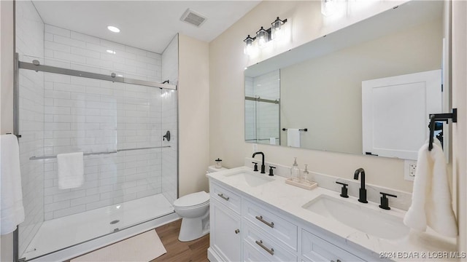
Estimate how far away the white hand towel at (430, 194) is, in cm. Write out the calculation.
Edges: (436, 139), (417, 230)
Physical size ≈ 35.8 cm
Apparent size = √((436 − 417)² + (230 − 139)²) = 93 px
Focal length ≈ 170 px
Depth = focal length × physical size ÷ apparent size = 170 × 35.8 ÷ 93 = 65.4 cm
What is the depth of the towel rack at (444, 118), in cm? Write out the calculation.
Edges: (456, 108), (429, 151)
Physical size ≈ 19.3 cm
Apparent size = √((456 − 429)² + (151 − 108)²) = 51 px
Depth = focal length × physical size ÷ apparent size = 170 × 19.3 ÷ 51 = 64.3 cm
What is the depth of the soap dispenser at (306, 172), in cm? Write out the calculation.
Edges: (304, 164), (309, 182)
Physical size ≈ 15.4 cm
Apparent size = √((309 − 304)² + (182 − 164)²) = 19 px
Depth = focal length × physical size ÷ apparent size = 170 × 15.4 ÷ 19 = 137.8 cm
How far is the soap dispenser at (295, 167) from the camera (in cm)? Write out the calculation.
Edges: (295, 157), (295, 181)
Physical size ≈ 20.5 cm
Apparent size = 181 − 157 = 24 px
Depth = focal length × physical size ÷ apparent size = 170 × 20.5 ÷ 24 = 145.2 cm
